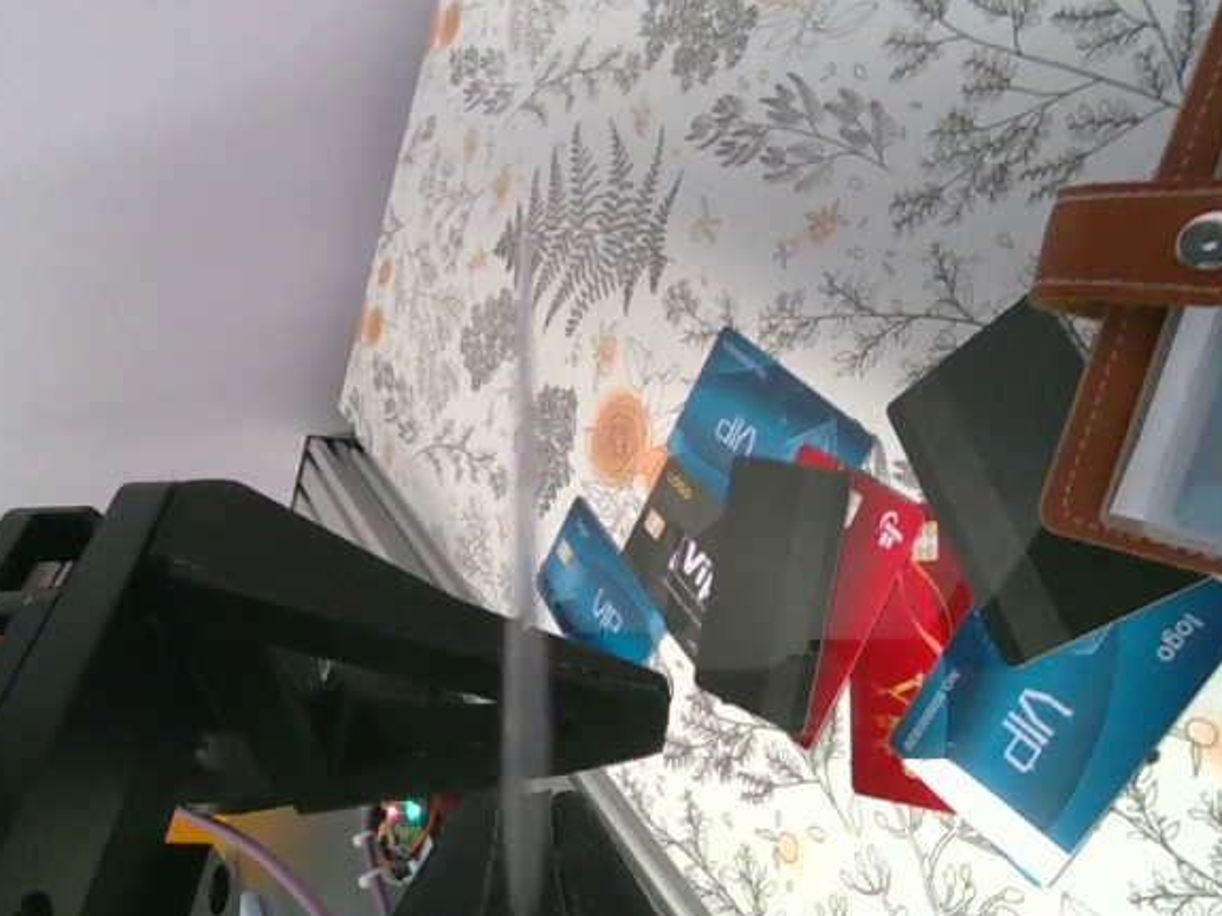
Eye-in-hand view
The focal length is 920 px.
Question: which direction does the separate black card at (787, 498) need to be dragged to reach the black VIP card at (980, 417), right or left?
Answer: Right.

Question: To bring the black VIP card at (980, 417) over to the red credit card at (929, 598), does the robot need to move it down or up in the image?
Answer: Down.

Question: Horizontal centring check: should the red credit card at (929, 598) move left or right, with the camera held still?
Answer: Left.

